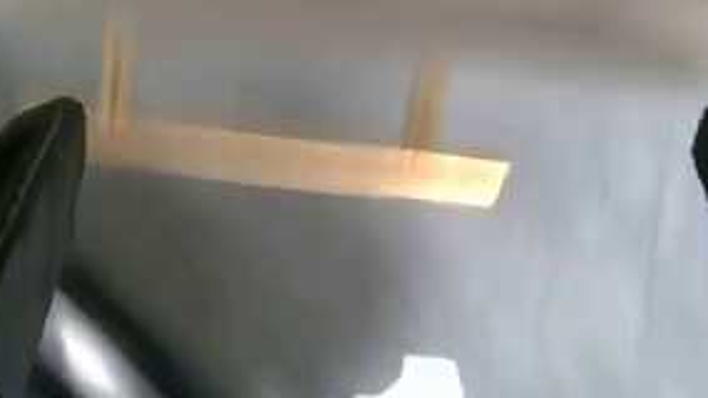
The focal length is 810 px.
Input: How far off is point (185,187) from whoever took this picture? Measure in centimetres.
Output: 68.3
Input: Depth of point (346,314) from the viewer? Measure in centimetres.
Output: 70.0
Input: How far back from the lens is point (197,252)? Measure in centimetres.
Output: 69.4
